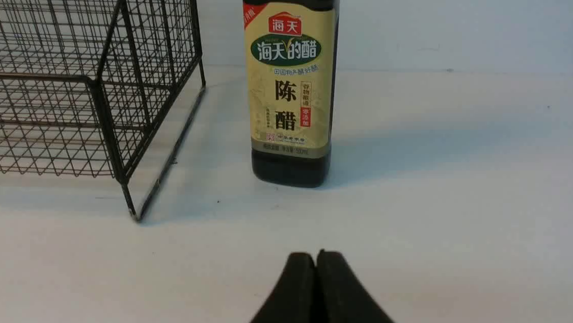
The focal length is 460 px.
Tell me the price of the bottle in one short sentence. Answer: I can't tell the bottle's price from this photo.
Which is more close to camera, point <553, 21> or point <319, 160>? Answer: point <319, 160>
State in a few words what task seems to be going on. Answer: Possibly reaching for the bottle
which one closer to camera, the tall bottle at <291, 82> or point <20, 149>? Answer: the tall bottle at <291, 82>
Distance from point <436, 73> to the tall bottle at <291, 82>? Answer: roughly 12.0 inches
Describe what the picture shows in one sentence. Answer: A dark bottle with a yellow label printed in Chinese stands on a pale surface beside a black wire mesh basket or rack, with the dark tips of a gripper at the bottom edge.
